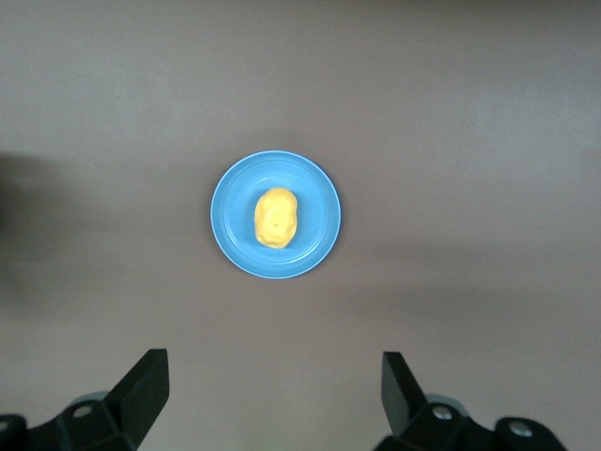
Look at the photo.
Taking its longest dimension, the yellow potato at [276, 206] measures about 87 mm.
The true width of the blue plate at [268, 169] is 201 mm.
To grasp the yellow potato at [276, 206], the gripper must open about 60 mm.
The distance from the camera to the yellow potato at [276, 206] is 524 mm.
